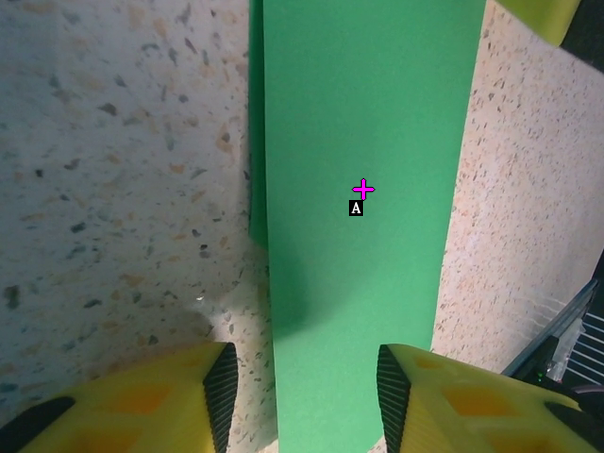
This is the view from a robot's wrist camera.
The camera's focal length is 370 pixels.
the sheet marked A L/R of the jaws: right
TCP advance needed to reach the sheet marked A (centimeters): 4.0
